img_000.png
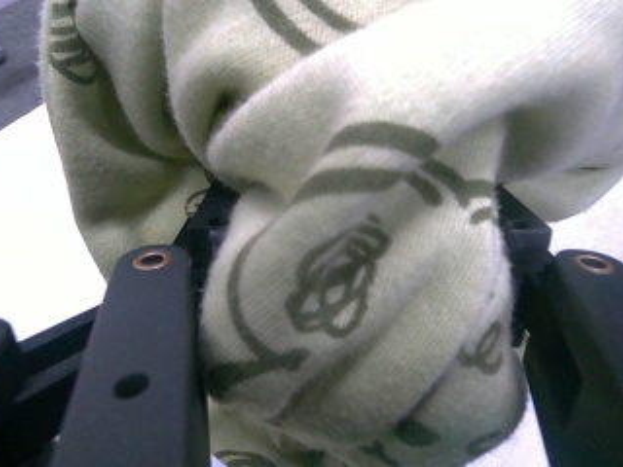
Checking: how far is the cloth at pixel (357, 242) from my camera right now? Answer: 0.070 m.
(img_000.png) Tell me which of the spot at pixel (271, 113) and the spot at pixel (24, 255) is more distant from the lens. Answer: The spot at pixel (24, 255).
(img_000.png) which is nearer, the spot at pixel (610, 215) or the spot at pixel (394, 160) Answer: The spot at pixel (394, 160).
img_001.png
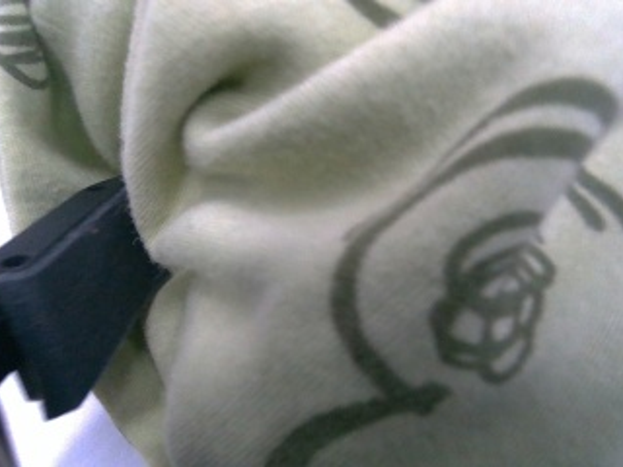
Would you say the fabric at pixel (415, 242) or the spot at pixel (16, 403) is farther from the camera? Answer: The spot at pixel (16, 403).
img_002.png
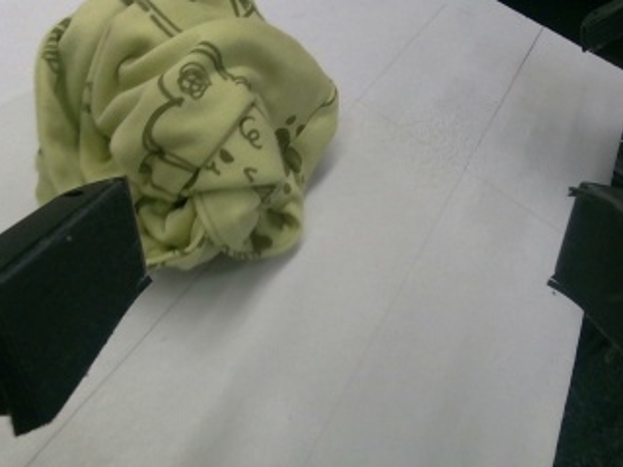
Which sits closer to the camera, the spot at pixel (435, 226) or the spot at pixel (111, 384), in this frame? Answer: The spot at pixel (111, 384).
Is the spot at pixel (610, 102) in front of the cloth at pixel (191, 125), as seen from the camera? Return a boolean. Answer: False
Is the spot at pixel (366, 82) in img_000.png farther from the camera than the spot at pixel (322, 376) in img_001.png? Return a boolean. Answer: True
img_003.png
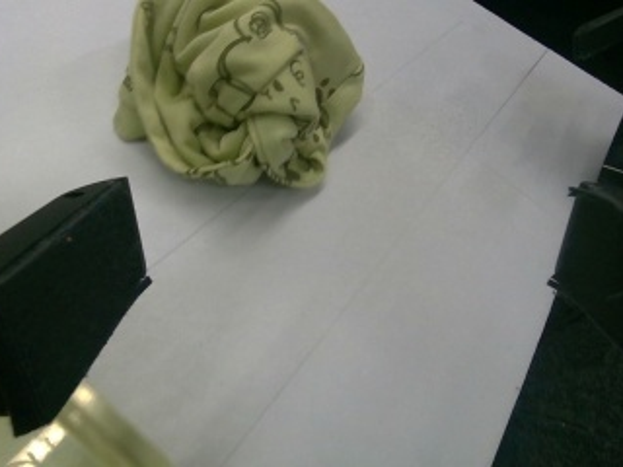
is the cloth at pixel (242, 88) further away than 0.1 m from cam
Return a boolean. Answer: True
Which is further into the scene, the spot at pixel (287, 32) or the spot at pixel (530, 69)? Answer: The spot at pixel (530, 69).
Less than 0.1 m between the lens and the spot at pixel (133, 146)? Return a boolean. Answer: False
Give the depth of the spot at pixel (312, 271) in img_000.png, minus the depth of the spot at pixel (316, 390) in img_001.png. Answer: 0.032 m.
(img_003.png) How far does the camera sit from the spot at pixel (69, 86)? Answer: 0.273 m.
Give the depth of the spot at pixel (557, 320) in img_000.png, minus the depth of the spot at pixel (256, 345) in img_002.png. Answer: -0.128 m.
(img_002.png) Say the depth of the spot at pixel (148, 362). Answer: 0.188 m.
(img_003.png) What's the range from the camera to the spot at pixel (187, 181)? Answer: 0.256 m.
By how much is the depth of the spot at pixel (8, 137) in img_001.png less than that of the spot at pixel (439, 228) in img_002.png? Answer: 0.196 m.
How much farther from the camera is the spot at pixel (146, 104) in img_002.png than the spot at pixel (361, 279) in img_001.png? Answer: 0.121 m.
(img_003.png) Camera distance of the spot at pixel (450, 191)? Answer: 0.314 m.
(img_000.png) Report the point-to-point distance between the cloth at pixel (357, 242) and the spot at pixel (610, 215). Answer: 0.404 m.
